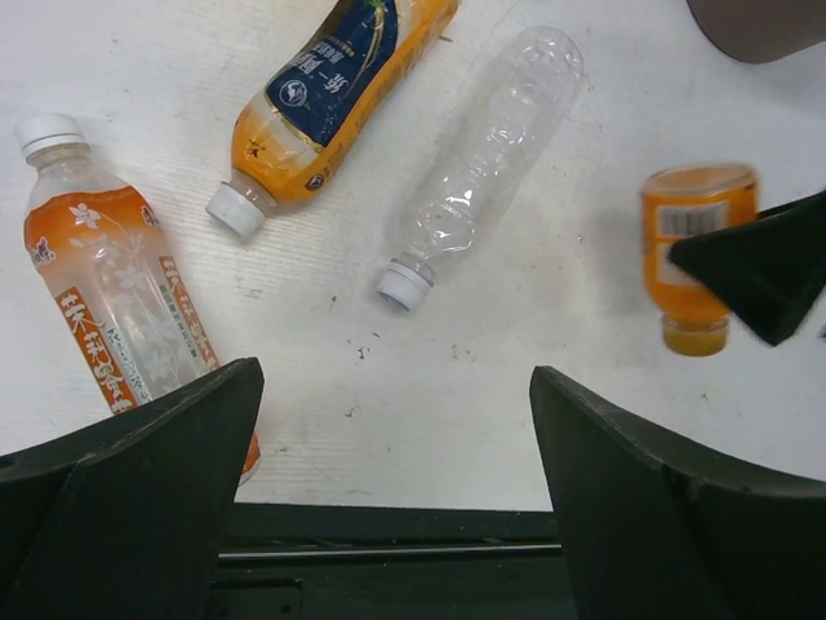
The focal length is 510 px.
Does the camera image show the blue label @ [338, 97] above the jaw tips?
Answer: Yes.
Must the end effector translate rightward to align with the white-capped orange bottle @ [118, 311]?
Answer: No.
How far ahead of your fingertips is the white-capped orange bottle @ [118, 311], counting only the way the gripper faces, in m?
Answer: About 0.078m.
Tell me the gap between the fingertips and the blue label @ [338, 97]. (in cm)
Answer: About 20.5cm.
